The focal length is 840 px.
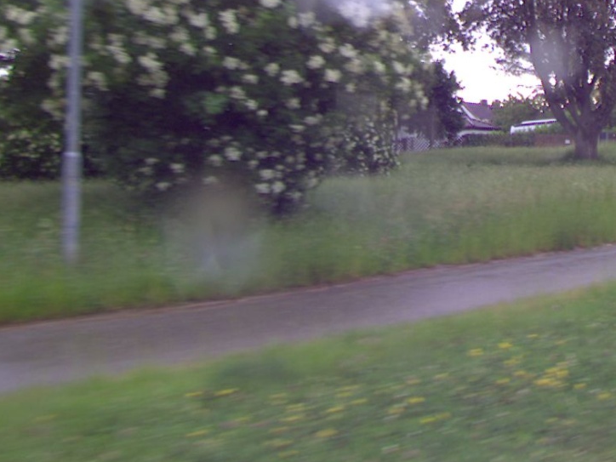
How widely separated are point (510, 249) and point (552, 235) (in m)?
0.78

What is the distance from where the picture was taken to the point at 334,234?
8868 millimetres

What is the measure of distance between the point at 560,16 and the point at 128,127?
2157cm

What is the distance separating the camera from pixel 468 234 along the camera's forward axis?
899 cm

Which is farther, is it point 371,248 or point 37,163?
point 37,163

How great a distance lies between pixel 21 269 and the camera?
23.8 feet

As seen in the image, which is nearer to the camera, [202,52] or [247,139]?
[202,52]

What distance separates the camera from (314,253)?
787 cm

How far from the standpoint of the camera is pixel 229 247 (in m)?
7.64

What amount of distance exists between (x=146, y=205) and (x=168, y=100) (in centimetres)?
128

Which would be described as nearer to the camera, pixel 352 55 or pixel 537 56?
pixel 352 55

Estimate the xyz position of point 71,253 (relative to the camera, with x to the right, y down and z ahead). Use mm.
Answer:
(-1881, 152, 7412)

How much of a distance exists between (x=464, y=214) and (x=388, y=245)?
4.34ft

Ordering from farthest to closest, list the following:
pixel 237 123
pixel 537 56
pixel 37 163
pixel 537 56
pixel 37 163
pixel 237 123

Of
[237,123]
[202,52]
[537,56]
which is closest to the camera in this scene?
[202,52]

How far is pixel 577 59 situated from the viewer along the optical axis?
107ft

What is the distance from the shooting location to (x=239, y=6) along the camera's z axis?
31.0 feet

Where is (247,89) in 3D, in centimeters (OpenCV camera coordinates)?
(-64, -148, 932)

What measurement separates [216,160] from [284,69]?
126 cm

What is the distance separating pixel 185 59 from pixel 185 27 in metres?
0.35

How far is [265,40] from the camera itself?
31.5ft

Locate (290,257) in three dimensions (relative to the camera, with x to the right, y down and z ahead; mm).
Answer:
(-136, 218, 7802)

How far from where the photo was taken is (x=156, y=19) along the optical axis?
29.4 feet
